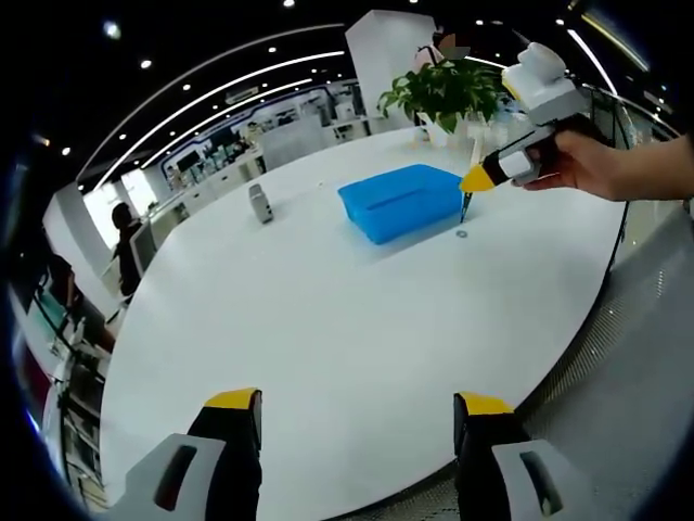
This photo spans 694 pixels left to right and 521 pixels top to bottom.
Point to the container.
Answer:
(400, 200)

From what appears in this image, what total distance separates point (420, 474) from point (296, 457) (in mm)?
96

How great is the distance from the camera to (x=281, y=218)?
453 millimetres

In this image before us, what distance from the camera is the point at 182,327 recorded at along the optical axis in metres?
0.28

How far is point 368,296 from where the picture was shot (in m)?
0.24

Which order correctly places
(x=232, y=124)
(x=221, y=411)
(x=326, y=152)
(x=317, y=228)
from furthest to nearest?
(x=232, y=124) > (x=326, y=152) > (x=317, y=228) > (x=221, y=411)

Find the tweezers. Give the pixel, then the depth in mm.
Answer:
[465,207], 256 mm

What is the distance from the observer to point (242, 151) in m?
4.08

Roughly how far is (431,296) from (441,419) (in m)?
0.12

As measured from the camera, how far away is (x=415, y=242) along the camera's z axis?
290mm

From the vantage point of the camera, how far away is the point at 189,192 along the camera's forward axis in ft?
6.37

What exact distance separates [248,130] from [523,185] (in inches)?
227.08

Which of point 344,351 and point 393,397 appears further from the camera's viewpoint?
point 344,351

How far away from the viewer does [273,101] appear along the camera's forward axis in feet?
12.37

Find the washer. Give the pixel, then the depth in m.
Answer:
[463, 232], 0.284 m

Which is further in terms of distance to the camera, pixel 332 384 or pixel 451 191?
pixel 451 191

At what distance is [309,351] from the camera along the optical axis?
0.21 meters

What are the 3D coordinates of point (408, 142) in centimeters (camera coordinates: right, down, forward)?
(18.7, -53.0, 74.1)

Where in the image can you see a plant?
(445,91)

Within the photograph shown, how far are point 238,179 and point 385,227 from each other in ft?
8.40

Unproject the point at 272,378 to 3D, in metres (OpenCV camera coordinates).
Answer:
(-0.084, 0.093, 0.196)
